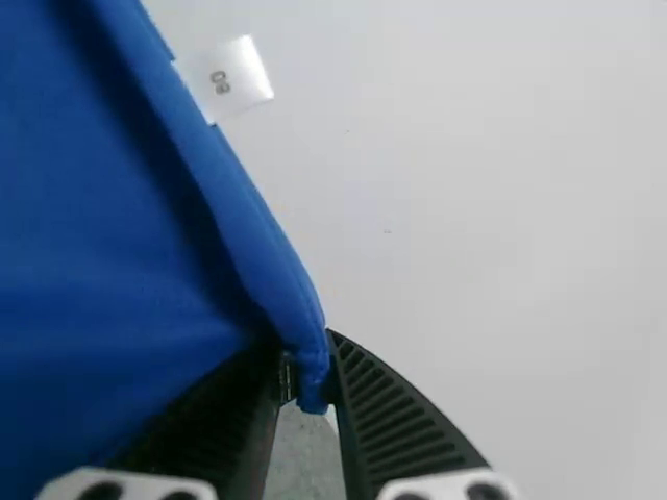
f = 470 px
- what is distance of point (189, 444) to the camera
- 8.1 centimeters.
